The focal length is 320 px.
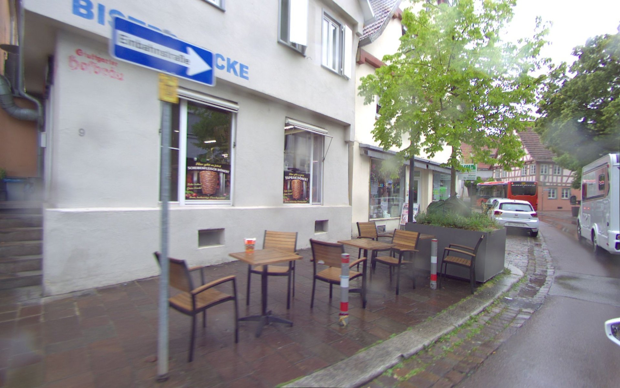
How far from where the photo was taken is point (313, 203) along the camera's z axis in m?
8.45

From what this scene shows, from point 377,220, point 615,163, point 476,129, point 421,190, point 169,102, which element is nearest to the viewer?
point 169,102

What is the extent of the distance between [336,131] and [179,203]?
201 inches

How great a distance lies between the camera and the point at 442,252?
574cm

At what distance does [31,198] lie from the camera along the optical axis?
668cm

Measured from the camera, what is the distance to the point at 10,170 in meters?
7.05

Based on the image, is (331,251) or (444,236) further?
(331,251)

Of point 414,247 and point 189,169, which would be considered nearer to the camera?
point 414,247

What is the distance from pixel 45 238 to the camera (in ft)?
13.6

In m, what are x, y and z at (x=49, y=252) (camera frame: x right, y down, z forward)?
(-3.44, 0.71, 4.16)

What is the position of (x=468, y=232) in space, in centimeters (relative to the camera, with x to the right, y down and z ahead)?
(275, 61, 558)

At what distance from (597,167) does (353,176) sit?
21.7 ft

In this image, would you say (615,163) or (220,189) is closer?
(220,189)

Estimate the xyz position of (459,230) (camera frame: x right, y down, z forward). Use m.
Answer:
(2.63, 0.58, 5.69)

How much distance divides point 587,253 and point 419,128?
250 inches

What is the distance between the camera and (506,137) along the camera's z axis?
6.27 metres

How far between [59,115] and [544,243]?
1293 cm

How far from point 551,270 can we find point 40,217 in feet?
30.6

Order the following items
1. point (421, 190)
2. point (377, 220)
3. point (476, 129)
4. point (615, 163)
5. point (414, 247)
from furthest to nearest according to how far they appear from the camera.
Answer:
point (421, 190) > point (377, 220) > point (615, 163) > point (476, 129) > point (414, 247)

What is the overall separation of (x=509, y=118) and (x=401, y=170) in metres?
8.36

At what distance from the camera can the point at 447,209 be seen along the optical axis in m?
6.08

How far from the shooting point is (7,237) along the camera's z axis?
4.94m

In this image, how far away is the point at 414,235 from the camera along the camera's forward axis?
5.15 m
